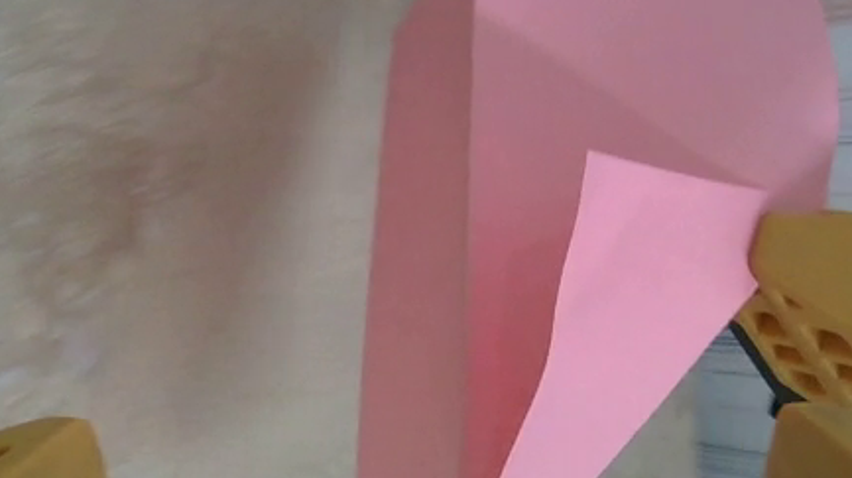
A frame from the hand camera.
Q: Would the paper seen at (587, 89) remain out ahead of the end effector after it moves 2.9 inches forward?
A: yep
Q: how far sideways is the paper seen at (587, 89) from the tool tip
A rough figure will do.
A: Just about 4 centimeters to the right.
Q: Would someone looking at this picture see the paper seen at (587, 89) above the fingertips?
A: Yep.
